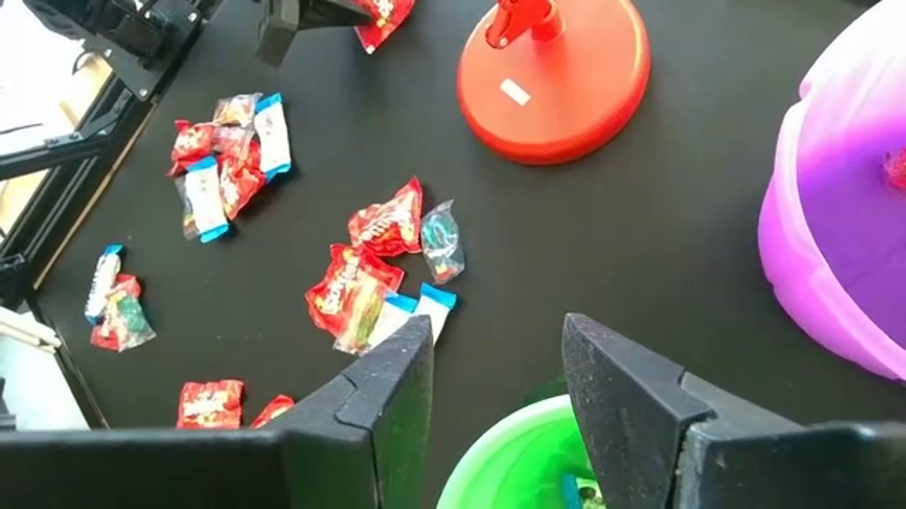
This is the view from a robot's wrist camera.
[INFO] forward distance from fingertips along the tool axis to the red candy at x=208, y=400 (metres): 0.27
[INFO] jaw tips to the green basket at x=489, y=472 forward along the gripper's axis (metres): 0.08
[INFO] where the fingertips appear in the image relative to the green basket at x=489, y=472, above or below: above
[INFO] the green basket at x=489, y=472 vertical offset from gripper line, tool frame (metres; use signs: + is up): -0.13
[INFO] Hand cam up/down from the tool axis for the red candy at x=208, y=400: down
